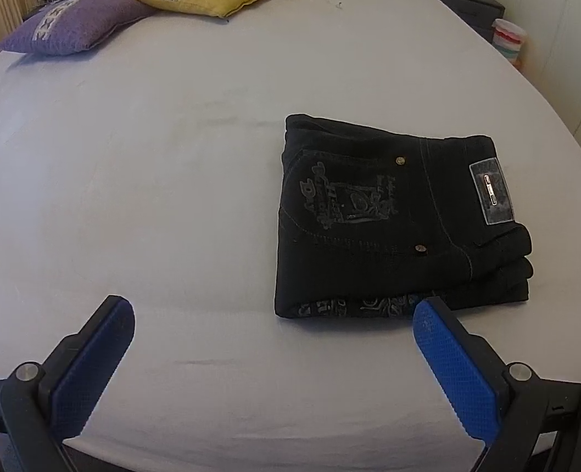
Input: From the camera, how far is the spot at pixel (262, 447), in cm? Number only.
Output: 19.6
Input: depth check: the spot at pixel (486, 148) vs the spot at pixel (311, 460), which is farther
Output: spot at pixel (486, 148)
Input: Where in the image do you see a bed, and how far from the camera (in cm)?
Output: (119, 190), 34.2 cm
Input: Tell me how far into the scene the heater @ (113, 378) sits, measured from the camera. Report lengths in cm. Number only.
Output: No heater in this image.
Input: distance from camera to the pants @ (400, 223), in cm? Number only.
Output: 29.2
